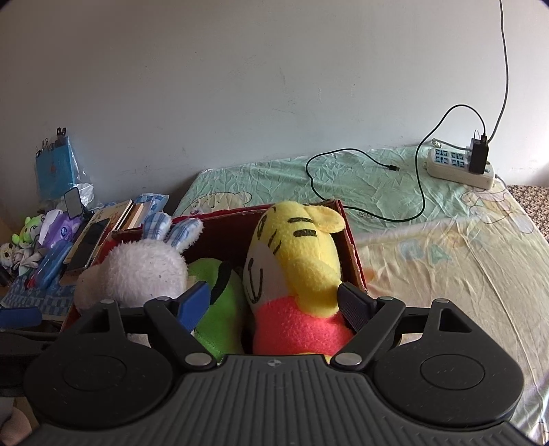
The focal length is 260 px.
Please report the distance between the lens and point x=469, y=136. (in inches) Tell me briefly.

About 21.6 in from the camera.

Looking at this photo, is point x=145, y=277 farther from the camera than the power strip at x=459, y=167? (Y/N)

N

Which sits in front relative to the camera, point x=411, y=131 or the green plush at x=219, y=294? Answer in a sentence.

The nearer one is the green plush at x=219, y=294.

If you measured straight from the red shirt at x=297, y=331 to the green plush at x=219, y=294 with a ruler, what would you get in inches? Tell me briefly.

Straight line: 2.8 in.

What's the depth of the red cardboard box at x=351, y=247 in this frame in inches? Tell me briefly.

Somewhere near 8.0 in.

